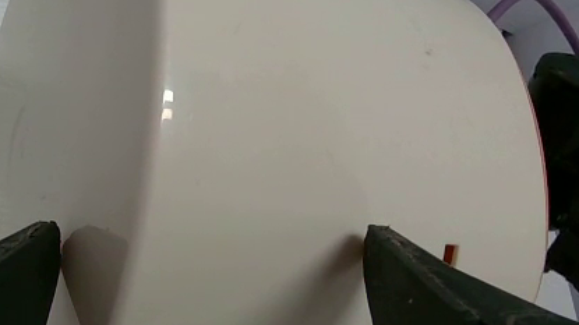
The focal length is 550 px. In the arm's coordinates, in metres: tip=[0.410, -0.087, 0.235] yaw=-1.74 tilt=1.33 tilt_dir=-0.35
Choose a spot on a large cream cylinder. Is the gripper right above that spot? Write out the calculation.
Large cream cylinder: pixel (225, 89)
Spot straight below the gripper: (208, 237)
Offset right in the picture: about -0.018 m (as if seen from straight overhead; perspective puts the point's pixel right of the landing spot)
Offset up in the picture: about 0.025 m
Picture right, in the arm's axes = (cos(yaw), sin(yaw)) = (cos(-1.74), sin(-1.74)) = (-0.168, -0.986)
Picture up, in the arm's axes = (-sin(yaw), cos(yaw)) = (0.986, -0.168)
Move = offset right * picture right + offset up * picture up = -0.018 * (-0.168, -0.986) + 0.025 * (0.986, -0.168) = (0.028, 0.014) m
Target = tip + move = (0.410, -0.087) + (0.028, 0.014) = (0.438, -0.073) m
Distance to move = sqrt(0.028^2 + 0.014^2) = 0.031 m
Lined up (within 0.02 m)? 0.031 >= 0.02, so no
